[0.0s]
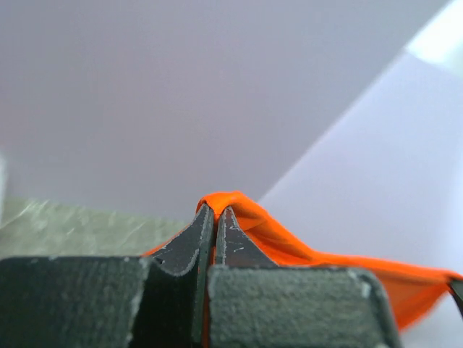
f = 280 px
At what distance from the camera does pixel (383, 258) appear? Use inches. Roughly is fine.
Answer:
Roughly 31 inches.
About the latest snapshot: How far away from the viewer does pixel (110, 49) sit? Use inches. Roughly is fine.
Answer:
Roughly 21 inches.
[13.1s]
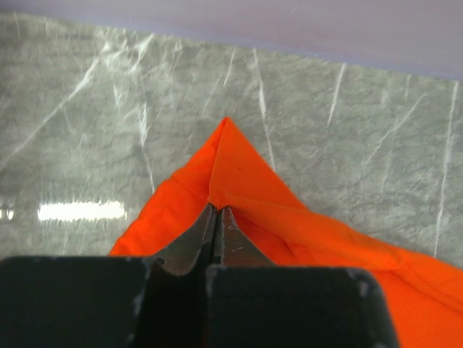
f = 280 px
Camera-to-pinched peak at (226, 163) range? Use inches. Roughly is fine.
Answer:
Roughly 9 inches.
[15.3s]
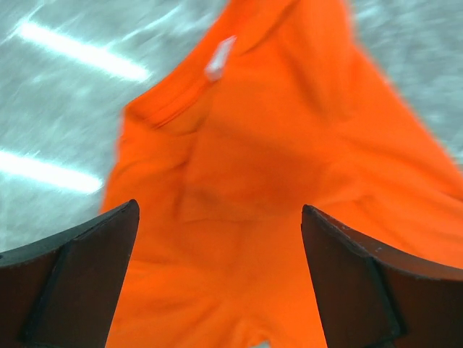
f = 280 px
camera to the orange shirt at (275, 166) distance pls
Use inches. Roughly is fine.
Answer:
Roughly 11 inches.
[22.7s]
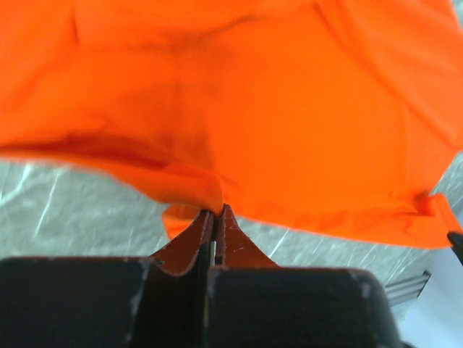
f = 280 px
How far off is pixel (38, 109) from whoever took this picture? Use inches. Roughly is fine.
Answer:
Roughly 7 inches.
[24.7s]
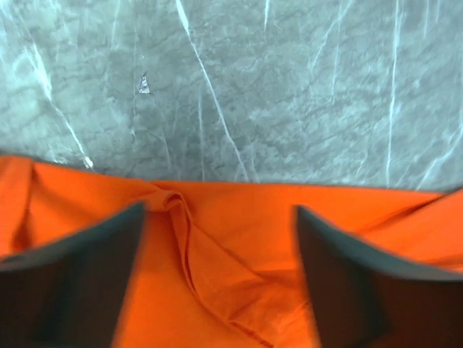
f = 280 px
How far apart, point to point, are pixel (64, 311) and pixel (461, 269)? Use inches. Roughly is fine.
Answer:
Roughly 17 inches.
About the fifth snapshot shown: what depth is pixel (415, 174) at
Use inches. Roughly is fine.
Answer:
Roughly 12 inches.
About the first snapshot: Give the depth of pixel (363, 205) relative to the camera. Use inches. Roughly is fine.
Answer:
Roughly 33 inches.
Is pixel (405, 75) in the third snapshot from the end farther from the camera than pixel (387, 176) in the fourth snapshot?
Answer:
No.
